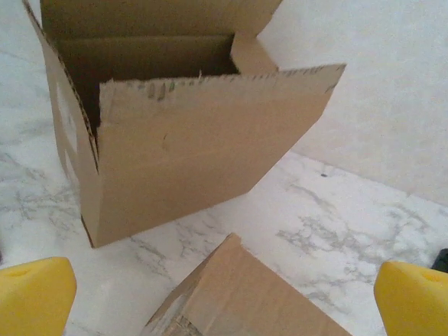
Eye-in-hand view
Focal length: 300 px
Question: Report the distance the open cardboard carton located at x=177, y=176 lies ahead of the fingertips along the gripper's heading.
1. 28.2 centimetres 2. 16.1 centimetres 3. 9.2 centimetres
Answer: 2

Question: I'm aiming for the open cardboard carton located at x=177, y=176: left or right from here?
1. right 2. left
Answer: 2

